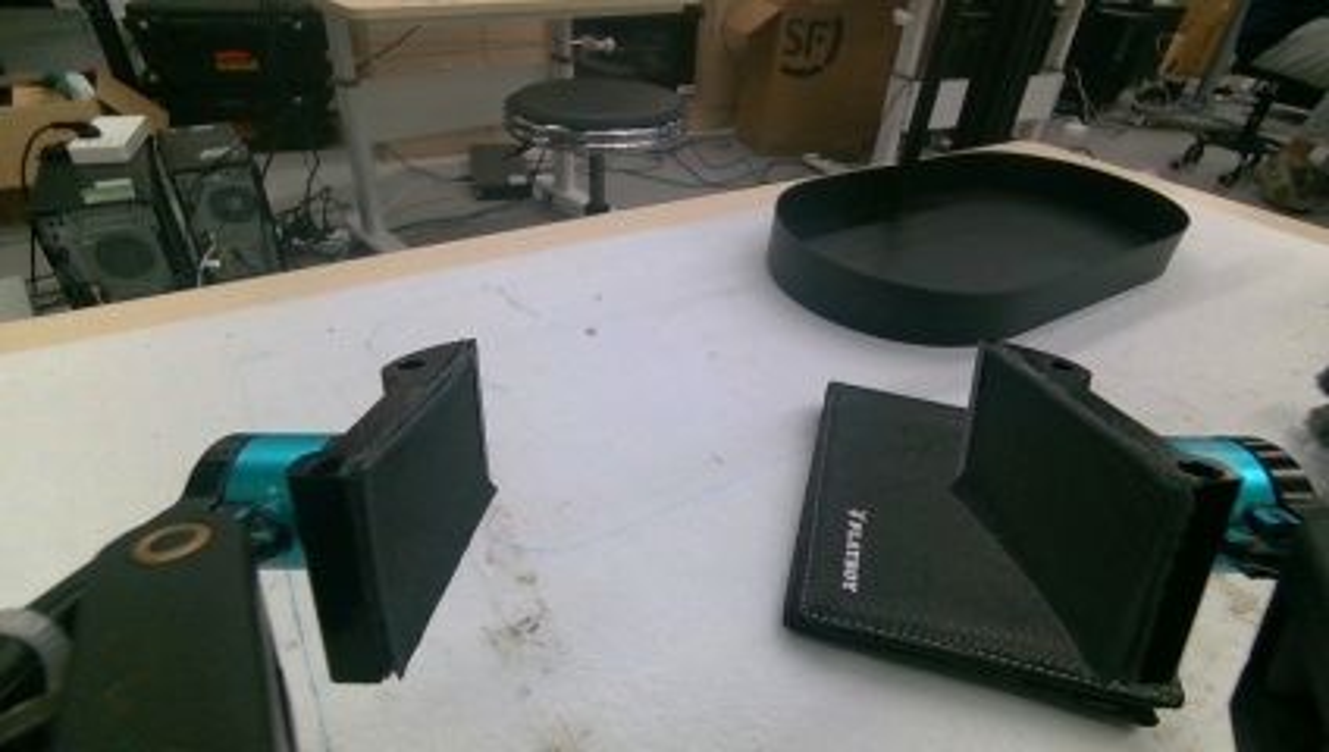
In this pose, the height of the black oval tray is 3.1 cm.
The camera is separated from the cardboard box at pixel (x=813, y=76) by 247.0 cm.
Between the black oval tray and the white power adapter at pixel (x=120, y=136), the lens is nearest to the black oval tray.
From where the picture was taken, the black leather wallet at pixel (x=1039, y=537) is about 10.5 cm away.
